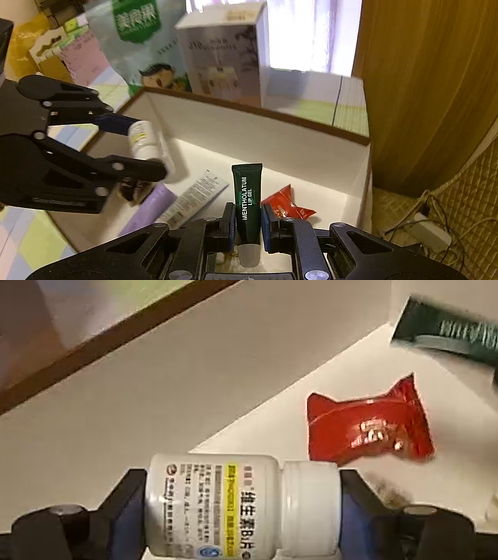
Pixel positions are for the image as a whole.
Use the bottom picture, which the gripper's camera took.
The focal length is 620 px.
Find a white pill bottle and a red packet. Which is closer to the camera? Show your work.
White pill bottle: pixel (241, 508), depth ≈ 13.6 cm
Red packet: pixel (369, 427), depth ≈ 32.8 cm
Compare the depths: 13.6 < 32.8
Closer to the camera: white pill bottle
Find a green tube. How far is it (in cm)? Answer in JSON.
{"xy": [456, 331], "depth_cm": 20.9}
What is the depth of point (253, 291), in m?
0.307
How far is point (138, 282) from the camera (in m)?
0.461
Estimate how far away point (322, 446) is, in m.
0.339
